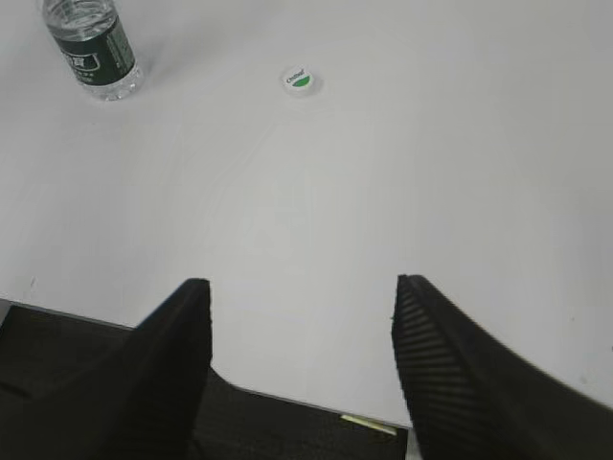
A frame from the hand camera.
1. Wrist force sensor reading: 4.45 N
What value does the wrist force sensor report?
4.45 N
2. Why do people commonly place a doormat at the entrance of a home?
A doormat allows people to wipe dirt and moisture from their shoes before entering.
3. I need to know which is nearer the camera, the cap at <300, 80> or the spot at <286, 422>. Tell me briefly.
The cap is closer.
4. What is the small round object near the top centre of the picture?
A white bottle cap
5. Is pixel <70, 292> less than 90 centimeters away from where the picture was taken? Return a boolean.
True
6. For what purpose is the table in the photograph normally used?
Placing items on or working at
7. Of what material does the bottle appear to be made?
Clear plastic
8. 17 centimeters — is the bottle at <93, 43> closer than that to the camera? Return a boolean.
False
